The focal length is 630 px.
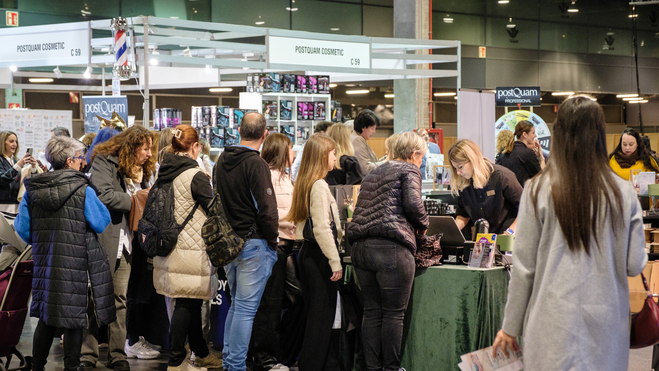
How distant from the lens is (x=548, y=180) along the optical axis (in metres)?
2.13

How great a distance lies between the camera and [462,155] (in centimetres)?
417

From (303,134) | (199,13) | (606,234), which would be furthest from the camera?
(199,13)

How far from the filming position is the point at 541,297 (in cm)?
209

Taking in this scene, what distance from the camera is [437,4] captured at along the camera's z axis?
16.1m

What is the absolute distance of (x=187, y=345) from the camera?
4480mm

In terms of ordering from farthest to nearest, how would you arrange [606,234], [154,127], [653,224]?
1. [154,127]
2. [653,224]
3. [606,234]

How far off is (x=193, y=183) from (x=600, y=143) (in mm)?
2341

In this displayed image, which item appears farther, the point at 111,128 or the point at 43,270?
the point at 111,128

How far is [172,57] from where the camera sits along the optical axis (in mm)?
6102

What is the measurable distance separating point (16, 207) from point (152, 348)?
2.93m

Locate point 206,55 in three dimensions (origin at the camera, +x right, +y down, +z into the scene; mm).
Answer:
(-1994, -2113, 10273)

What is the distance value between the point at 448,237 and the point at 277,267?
110 centimetres

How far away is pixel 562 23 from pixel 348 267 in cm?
1617

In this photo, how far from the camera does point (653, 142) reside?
1939 centimetres

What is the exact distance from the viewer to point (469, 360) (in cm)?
234

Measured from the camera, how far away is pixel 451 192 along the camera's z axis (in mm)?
4500

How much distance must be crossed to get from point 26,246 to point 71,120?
6.94 meters

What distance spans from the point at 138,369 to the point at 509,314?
2.98 m

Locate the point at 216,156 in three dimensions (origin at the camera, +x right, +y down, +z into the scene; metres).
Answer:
(-1.58, -0.40, 8.85)

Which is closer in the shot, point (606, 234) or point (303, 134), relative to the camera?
point (606, 234)

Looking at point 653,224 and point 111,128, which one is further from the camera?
point 653,224

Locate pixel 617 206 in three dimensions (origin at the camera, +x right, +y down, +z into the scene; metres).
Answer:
(0.93, 0.07, 2.04)
